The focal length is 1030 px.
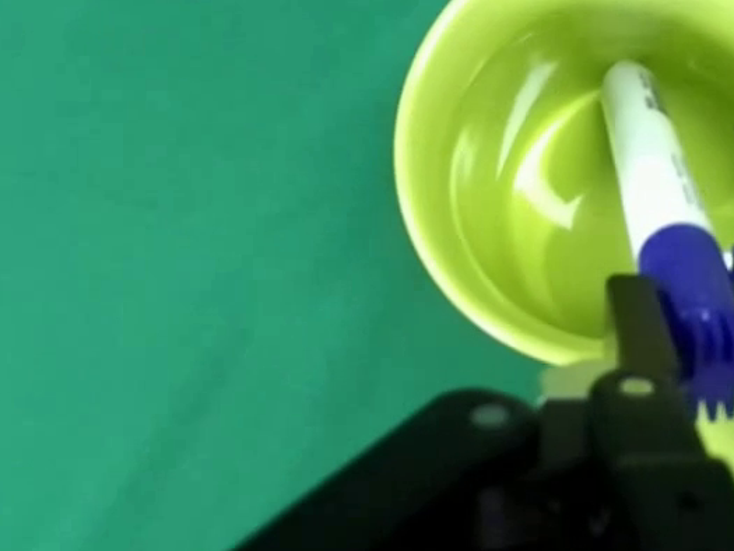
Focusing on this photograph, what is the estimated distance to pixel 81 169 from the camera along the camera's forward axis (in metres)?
0.33

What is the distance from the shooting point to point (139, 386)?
312 millimetres

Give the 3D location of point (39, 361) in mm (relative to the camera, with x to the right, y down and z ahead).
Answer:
(-94, 25, 322)

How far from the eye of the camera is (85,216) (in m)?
0.32

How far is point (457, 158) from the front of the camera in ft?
0.69

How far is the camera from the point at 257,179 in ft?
1.01

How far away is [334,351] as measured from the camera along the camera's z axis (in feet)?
0.97

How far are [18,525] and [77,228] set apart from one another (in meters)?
0.09

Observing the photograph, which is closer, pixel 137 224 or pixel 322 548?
pixel 322 548

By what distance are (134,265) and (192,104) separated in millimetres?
51

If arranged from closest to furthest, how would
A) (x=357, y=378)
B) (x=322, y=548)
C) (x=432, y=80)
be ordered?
1. (x=322, y=548)
2. (x=432, y=80)
3. (x=357, y=378)

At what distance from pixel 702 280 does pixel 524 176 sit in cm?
7.6

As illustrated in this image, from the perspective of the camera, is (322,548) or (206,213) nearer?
(322,548)

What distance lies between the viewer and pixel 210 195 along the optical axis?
0.31 meters

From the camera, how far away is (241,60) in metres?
0.32

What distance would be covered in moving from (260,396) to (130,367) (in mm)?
41

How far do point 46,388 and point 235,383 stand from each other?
58mm

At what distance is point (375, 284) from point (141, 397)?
0.248ft

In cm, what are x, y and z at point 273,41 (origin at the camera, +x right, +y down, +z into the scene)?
(-2.7, -7.0, 31.3)

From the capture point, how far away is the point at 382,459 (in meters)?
0.11

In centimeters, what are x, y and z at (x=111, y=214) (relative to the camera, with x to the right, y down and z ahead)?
(-7.5, -1.8, 32.1)

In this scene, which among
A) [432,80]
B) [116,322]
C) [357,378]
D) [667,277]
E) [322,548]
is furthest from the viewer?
[116,322]

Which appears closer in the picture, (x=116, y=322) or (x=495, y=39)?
(x=495, y=39)
